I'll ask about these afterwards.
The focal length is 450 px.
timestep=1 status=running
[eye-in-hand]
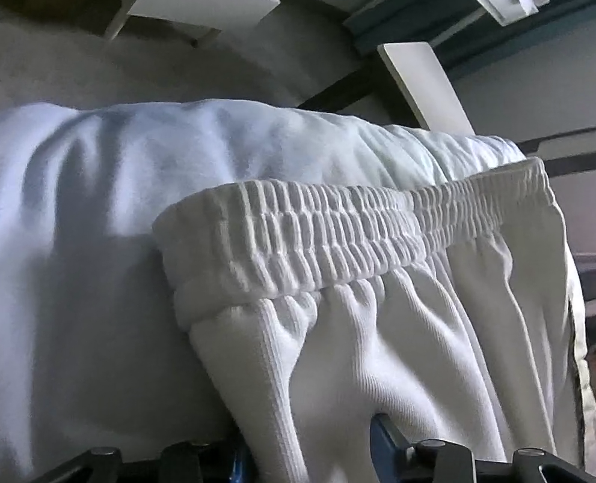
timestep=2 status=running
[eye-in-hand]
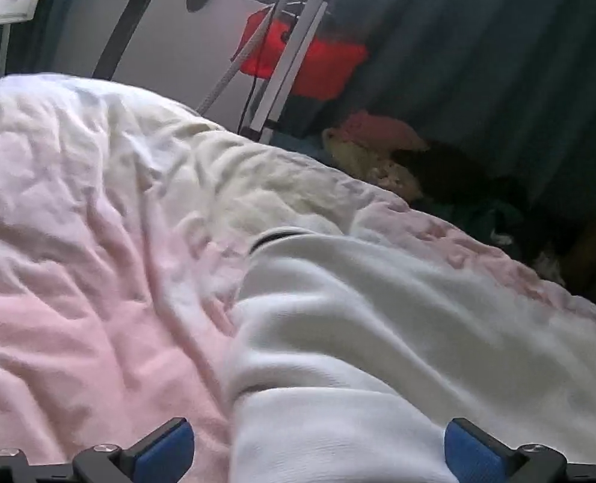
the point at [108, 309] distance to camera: 26.6 centimetres
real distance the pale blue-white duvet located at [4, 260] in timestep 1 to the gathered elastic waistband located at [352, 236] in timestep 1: 13.4 centimetres
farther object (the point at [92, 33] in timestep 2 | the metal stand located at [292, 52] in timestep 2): the point at [92, 33] in timestep 2
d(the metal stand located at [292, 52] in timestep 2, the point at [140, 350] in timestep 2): 95.0 centimetres
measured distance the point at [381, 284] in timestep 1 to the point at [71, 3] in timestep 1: 116.0 centimetres
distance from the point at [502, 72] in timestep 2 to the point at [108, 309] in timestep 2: 153.9 centimetres
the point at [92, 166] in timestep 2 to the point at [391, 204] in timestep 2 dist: 36.3 centimetres
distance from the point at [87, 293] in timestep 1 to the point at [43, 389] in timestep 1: 3.6 centimetres
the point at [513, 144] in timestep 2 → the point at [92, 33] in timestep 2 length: 164.3 centimetres
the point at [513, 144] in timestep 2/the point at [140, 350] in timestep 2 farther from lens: the point at [513, 144] in timestep 2
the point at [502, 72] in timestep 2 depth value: 138.9 centimetres
